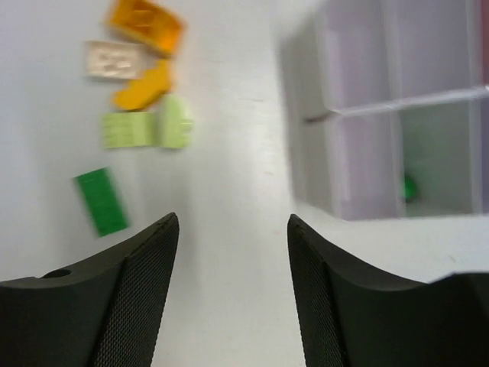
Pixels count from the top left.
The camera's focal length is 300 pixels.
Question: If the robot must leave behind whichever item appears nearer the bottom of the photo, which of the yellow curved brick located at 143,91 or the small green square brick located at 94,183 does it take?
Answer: the yellow curved brick

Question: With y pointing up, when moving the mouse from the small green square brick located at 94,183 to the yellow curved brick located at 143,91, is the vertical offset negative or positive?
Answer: positive

